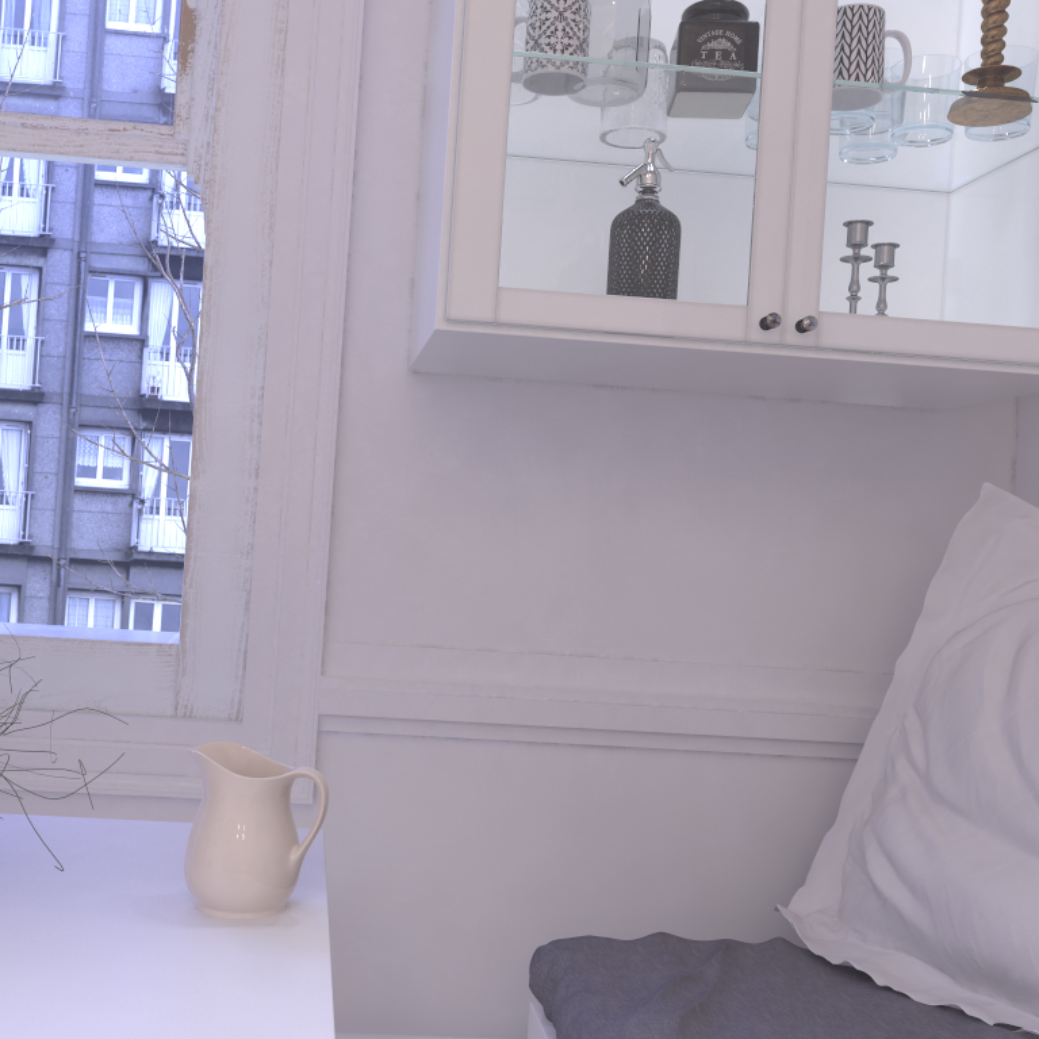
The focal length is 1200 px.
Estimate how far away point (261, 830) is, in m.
1.13
